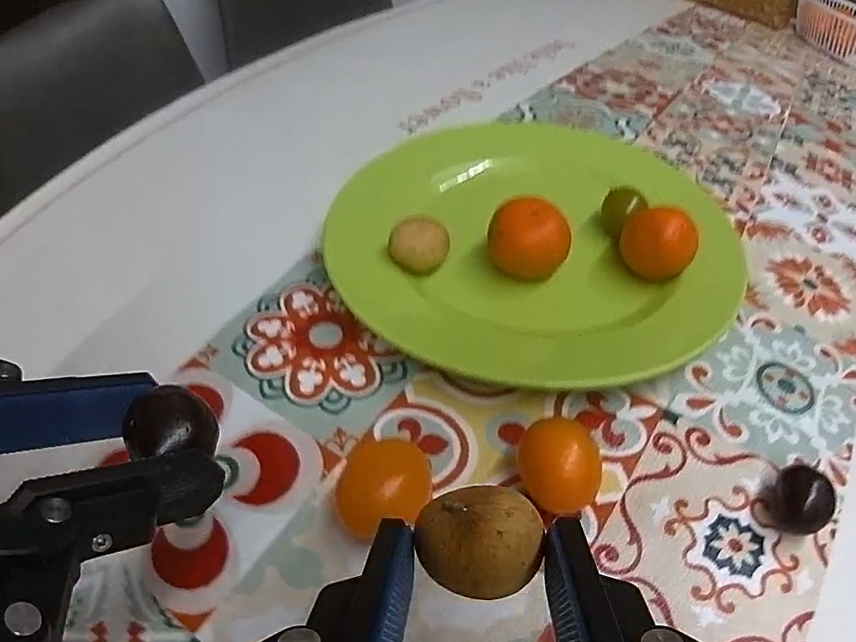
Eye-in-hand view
[request] Someone sees this photo directly on a screen. Which half, right or left, should they look at to find the part of the plate at [581, 329]?
[reply] Right.
[request] Say the plate at [581, 329] is blown rightward. Does it drift toward the edge or the middle of the image?
[reply] The edge.
[request] Dragging a cursor across the photo from the left edge to the right edge, which would it pass first, the dark fruit at [169, 416] or the brown round fruit at [478, 538]?
[reply] The dark fruit.
[request] To touch the dark fruit at [169, 416] and then the brown round fruit at [478, 538], should the gripper travel to the right or left?
[reply] Right.
